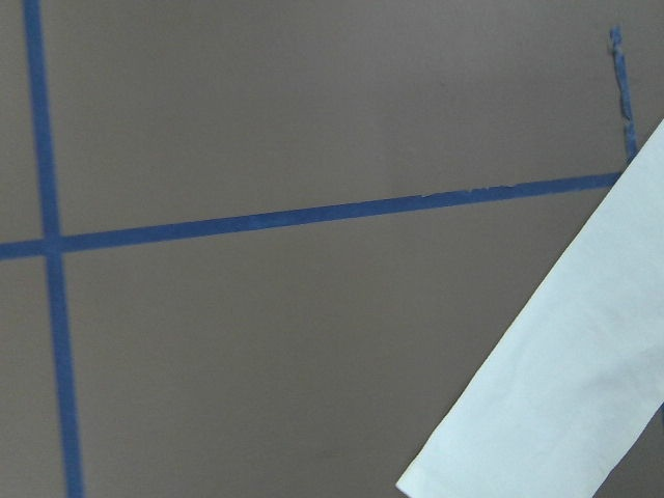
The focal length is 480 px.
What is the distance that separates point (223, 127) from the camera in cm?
30.3

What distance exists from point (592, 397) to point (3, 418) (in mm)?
376

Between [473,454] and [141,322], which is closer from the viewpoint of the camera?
[141,322]

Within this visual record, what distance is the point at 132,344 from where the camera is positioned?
289 millimetres

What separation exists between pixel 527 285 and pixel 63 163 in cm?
30.9

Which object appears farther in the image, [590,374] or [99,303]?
[590,374]

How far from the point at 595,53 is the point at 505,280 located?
182mm

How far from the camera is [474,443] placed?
32.4cm

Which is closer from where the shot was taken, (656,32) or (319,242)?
(319,242)

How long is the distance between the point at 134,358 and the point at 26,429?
0.231 ft

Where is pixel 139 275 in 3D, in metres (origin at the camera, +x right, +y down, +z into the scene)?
(-0.116, 0.014, 0.291)

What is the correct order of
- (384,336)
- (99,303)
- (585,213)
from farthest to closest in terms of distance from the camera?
1. (585,213)
2. (384,336)
3. (99,303)

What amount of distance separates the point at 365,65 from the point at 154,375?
23.8 centimetres

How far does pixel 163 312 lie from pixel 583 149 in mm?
308

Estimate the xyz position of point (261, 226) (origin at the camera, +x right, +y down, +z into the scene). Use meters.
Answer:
(-0.045, -0.016, 0.305)

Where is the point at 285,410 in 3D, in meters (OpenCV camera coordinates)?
(-0.029, 0.100, 0.304)

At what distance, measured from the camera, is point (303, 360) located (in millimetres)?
307

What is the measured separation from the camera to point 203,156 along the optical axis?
300 mm

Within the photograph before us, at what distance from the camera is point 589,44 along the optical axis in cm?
35.2

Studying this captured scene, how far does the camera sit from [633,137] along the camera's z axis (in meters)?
0.355

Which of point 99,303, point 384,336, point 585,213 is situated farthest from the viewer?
point 585,213

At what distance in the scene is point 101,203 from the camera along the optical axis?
0.947 ft

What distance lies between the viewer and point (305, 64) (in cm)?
31.4
